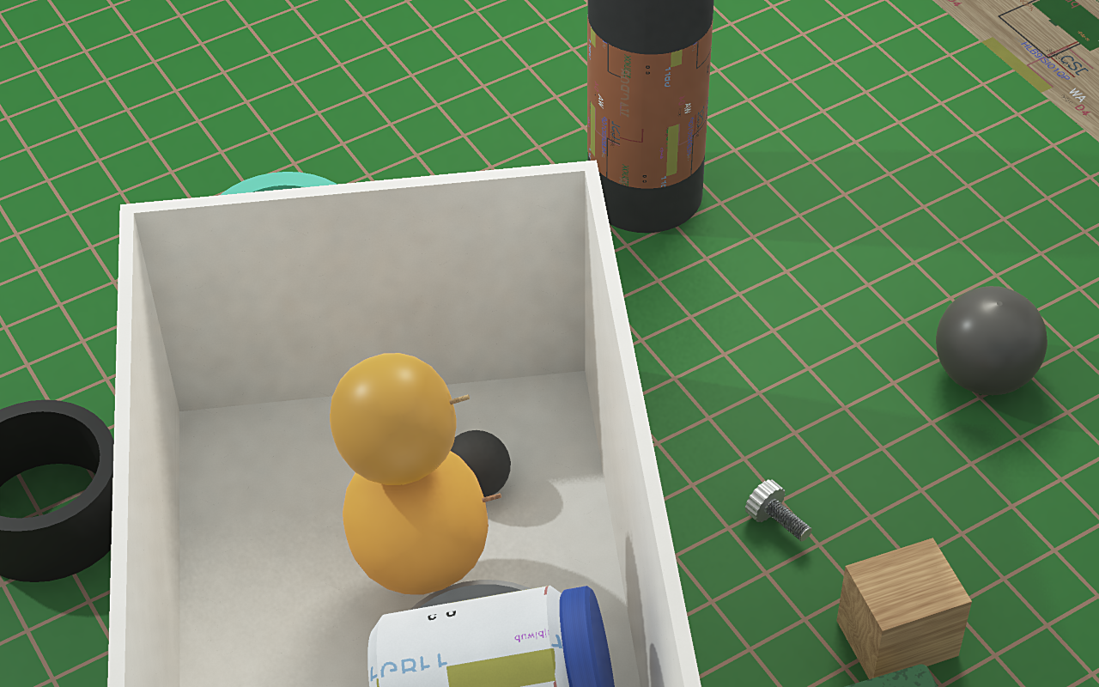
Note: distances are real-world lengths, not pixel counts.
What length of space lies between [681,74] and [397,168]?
0.232m

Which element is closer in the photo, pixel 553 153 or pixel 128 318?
pixel 128 318

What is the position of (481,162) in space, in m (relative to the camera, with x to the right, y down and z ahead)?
(-0.046, -0.121, 1.377)

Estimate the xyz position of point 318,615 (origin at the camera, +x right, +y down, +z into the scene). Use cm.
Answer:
(-12.7, 15.0, 113.3)

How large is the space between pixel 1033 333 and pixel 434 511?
378 mm

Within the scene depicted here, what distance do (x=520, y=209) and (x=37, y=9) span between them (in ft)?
1.731

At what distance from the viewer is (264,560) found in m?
1.158

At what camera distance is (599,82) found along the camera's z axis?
125.6 cm

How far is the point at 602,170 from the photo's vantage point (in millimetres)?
1307

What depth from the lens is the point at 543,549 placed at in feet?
3.807

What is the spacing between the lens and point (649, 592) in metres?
1.009

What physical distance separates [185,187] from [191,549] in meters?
0.300

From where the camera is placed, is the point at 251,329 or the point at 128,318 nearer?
the point at 128,318

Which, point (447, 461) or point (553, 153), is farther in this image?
point (553, 153)

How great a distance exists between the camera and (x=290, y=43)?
4.796 ft

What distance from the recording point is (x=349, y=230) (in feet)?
3.728

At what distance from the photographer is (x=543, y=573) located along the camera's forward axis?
3.771ft
